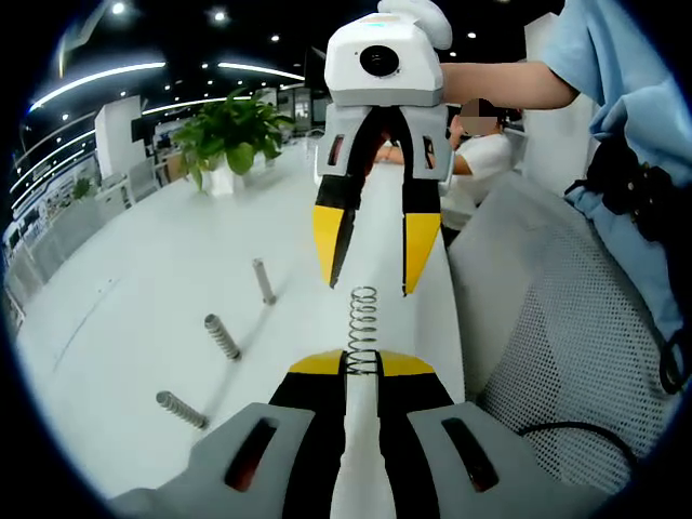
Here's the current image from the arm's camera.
the point at (511, 161) camera depth: 77.3 cm
the point at (261, 359) observed depth: 19.2 cm
far object the point at (313, 415) vs the point at (348, 101): the point at (348, 101)
the point at (287, 103) depth (from camera): 496.6 cm
